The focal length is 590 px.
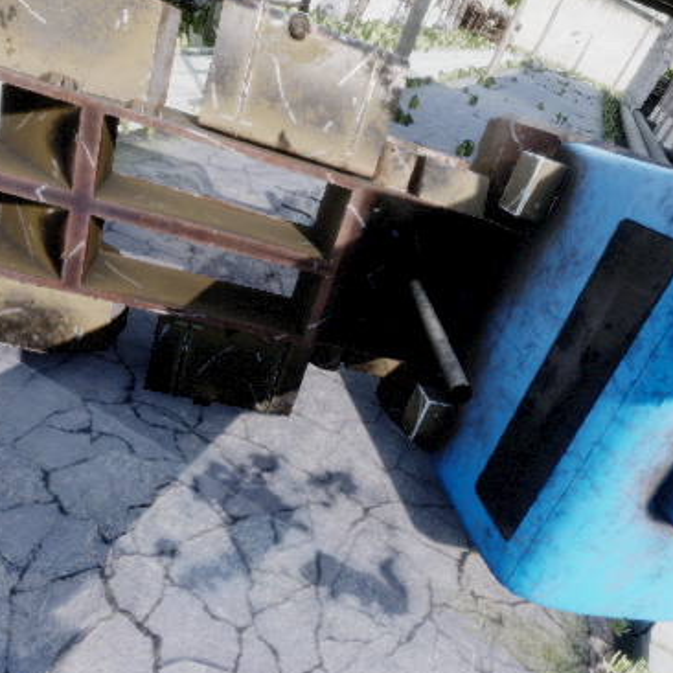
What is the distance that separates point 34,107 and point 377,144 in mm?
2565

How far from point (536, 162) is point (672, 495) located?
8.18 feet

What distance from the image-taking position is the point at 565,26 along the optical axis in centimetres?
7643

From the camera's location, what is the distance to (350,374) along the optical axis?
6.59m

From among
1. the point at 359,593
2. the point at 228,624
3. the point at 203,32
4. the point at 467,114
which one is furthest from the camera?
the point at 467,114

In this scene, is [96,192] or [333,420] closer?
[96,192]

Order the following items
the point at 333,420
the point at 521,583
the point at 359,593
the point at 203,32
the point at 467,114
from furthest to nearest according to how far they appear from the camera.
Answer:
the point at 467,114 → the point at 203,32 → the point at 333,420 → the point at 359,593 → the point at 521,583

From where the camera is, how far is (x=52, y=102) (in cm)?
425

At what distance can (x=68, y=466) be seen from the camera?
426cm

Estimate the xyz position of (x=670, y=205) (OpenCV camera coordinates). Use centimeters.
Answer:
(189, -72, 353)

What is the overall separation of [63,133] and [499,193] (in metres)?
3.42

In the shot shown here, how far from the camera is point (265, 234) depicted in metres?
4.90

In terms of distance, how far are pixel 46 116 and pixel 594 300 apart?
4234 mm

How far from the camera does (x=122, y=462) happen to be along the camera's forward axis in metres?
4.39

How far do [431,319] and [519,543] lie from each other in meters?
1.67

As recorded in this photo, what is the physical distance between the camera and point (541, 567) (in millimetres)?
3862

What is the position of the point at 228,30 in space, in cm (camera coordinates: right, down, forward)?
(-74, -205, 419)

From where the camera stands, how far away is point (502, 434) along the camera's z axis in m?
4.45

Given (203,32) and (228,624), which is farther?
(203,32)

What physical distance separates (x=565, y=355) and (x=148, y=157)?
7483mm

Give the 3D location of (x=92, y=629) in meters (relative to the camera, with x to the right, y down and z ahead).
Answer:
(-1.48, 1.79, 3.35)

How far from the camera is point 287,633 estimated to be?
12.4ft
